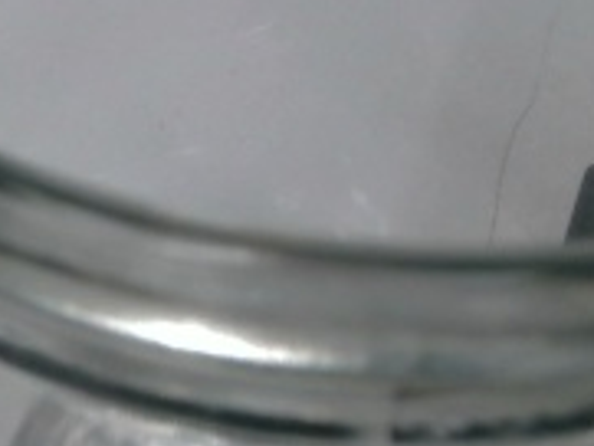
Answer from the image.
Is the jar at <300, 198> more distant from the camera than 3 in?
Yes

Is the spot at <480, 195> more distant from the camera than 14 in?
No

Is the spot at <86, 50> more distant from the camera than 10 in?
No

Is the spot at <572, 57> more distant from the camera than 5 in?
Yes

Is the spot at <277, 165> more distant from the camera than 16 in?
No

Is the spot at <270, 204> more distant from the camera than 3 in?
Yes

How long would a straight line from the jar at <300, 198> to the spot at <86, 50> be (inches)? Digits only.
2.9

